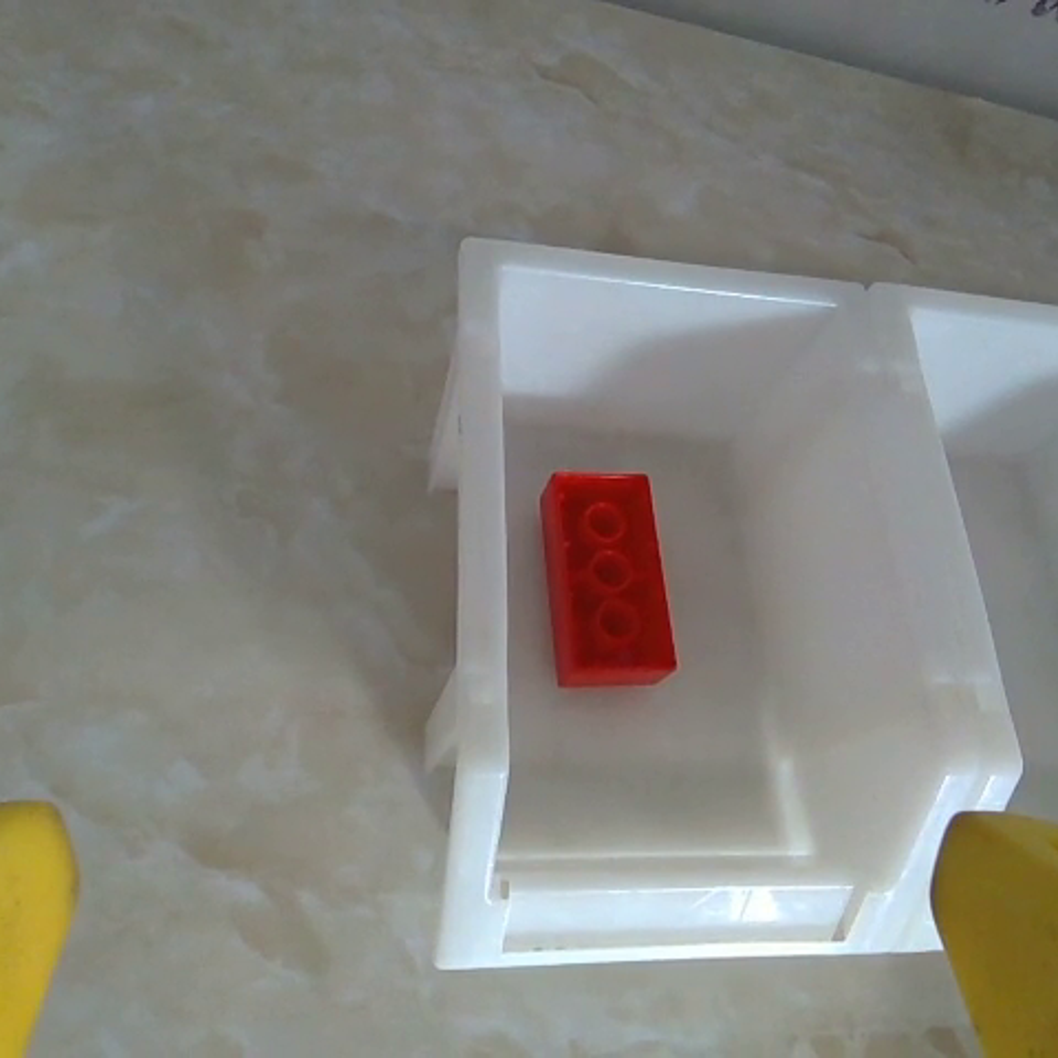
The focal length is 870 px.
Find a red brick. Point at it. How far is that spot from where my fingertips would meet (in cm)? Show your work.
Where the fingertips would meet: pixel (504, 852), depth ≈ 9.4 cm
Red brick: pixel (607, 578), depth ≈ 26.3 cm
Ahead = object depth - fingertip depth = 26.3 - 9.4 = 16.9 cm
Right of the fingertips ≈ 3.3 cm
Down from the fingertips ≈ -2.1 cm
Distance = sqrt(ahead^2 + right^2 + down^2) = sqrt(16.9^2 + 3.3^2 + (-2.1)^2) = 17.3 cm
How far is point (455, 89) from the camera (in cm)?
37.0
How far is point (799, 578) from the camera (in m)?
0.266
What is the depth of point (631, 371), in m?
0.276
